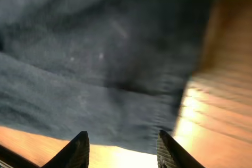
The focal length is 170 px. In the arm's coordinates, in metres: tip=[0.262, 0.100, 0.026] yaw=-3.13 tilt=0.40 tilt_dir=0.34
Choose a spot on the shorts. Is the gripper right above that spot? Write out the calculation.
Shorts: pixel (87, 66)
Spot straight below the gripper: (145, 98)
Offset right in the image ~ -0.049 m
Offset up in the image ~ 0.018 m
Image right, in the arm's axes = (cos(yaw), sin(yaw)) = (cos(-3.13), sin(-3.13)) = (-1.000, -0.012)
Image up, in the arm's axes = (-sin(yaw), cos(yaw)) = (0.012, -1.000)
Move = offset right * image right + offset up * image up = -0.049 * (-1.000, -0.012) + 0.018 * (0.012, -1.000) = (0.049, -0.017) m
Goal = tip + move = (0.262, 0.100) + (0.049, -0.017) = (0.311, 0.083) m
Distance to move = sqrt(0.049**2 + (-0.017)**2) = 0.052 m
Lined up (within 0.02 m)? 0.052 >= 0.02, so no
